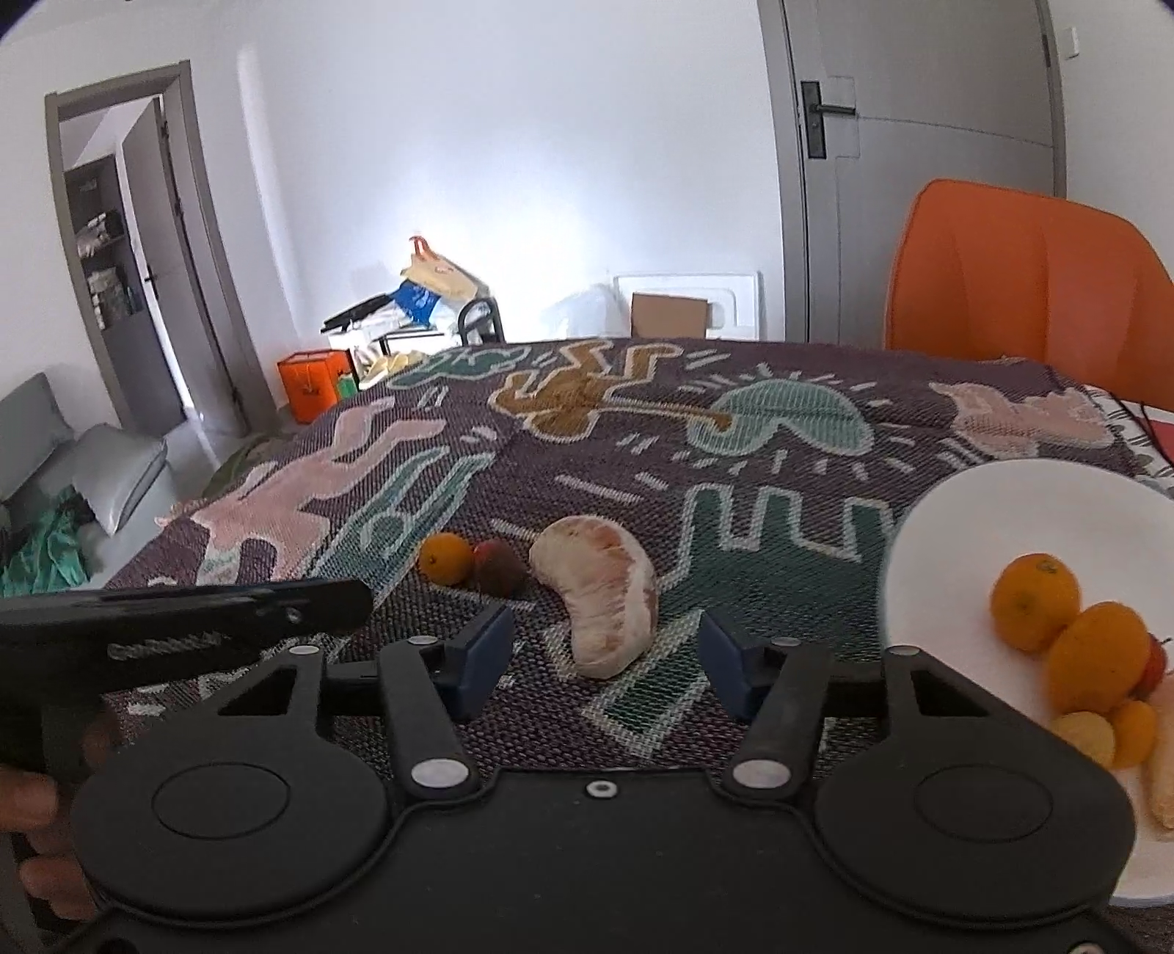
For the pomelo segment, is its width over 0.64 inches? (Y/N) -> Y
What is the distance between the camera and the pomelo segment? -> About 8.4 inches.
